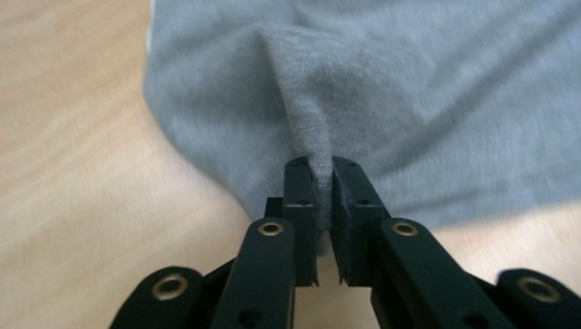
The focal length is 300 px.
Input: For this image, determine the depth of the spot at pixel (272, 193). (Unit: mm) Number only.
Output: 101
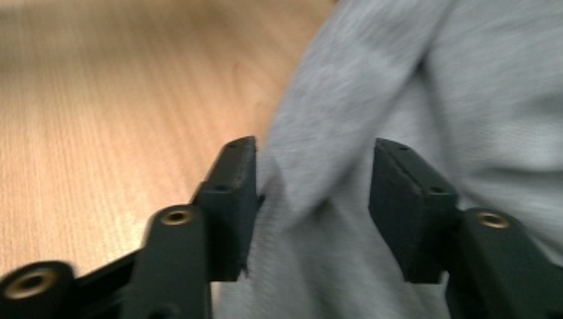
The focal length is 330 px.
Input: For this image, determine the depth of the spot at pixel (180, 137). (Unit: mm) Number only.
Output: 152
